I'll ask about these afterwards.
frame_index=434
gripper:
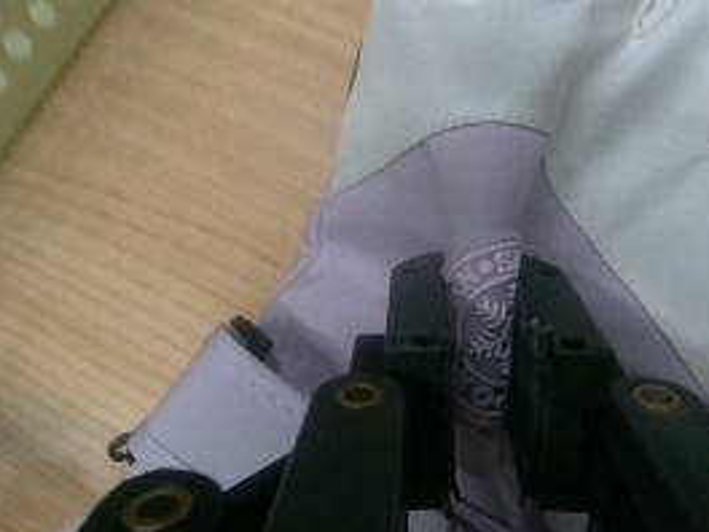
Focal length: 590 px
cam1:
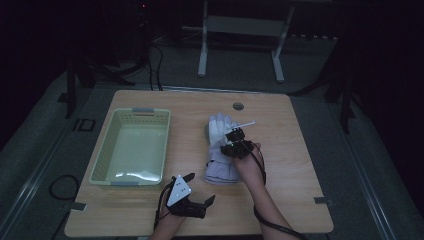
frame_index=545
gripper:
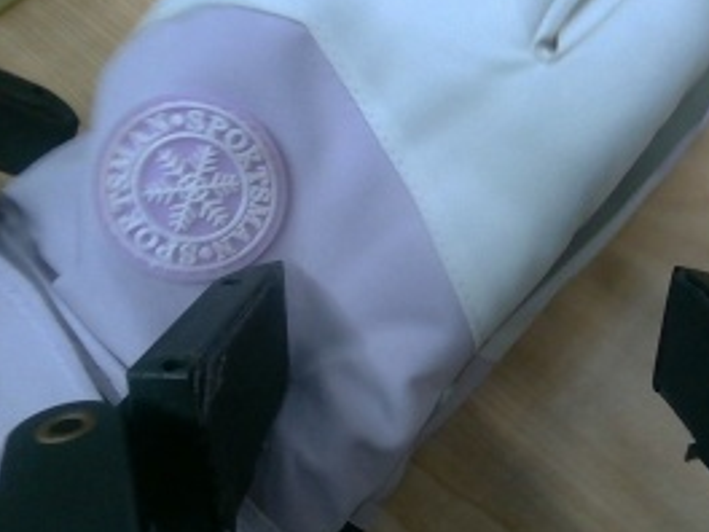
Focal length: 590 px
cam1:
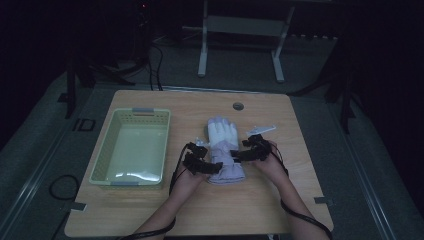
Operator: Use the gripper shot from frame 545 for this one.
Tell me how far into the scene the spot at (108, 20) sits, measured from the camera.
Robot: That's 0.238 meters.
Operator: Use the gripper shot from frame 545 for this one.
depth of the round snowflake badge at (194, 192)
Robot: I'd say 0.113 meters.
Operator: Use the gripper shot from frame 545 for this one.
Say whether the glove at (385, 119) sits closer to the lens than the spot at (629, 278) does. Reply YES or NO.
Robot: YES.
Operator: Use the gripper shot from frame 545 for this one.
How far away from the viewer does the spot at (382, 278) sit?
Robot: That's 0.109 meters.
